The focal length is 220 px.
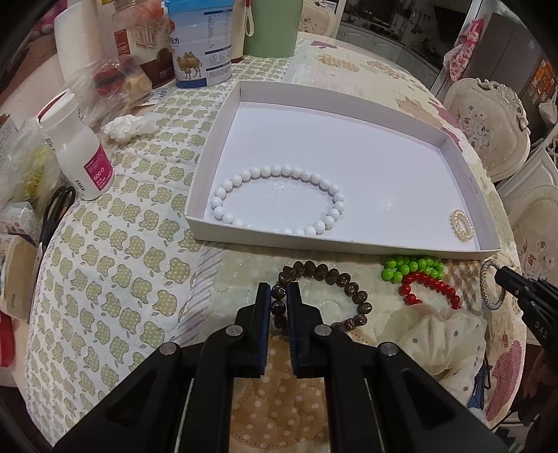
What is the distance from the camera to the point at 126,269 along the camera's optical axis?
0.138 m

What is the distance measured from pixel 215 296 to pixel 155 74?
1.251 ft

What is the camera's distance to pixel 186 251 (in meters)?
0.152

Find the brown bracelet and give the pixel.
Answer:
[324,296]

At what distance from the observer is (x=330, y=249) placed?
151mm

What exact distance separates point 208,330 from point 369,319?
11.8 centimetres

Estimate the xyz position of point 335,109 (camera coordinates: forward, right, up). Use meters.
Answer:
(0.249, 0.076, 0.168)

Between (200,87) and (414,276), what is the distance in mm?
377

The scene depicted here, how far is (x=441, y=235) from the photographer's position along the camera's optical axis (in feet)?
0.610

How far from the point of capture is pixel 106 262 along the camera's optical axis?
13.6 cm

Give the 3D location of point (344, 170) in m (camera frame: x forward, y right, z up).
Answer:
(0.203, 0.066, 0.064)

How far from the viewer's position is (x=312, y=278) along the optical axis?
0.154 metres

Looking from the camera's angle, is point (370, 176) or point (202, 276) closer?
point (202, 276)

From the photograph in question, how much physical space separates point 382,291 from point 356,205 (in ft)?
0.263

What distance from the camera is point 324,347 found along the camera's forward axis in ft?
0.238

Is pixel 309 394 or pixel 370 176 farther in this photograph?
pixel 370 176

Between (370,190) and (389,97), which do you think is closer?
(370,190)

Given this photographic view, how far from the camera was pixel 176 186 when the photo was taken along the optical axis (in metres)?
0.177

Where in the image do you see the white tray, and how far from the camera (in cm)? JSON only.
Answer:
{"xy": [223, 135], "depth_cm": 19.8}
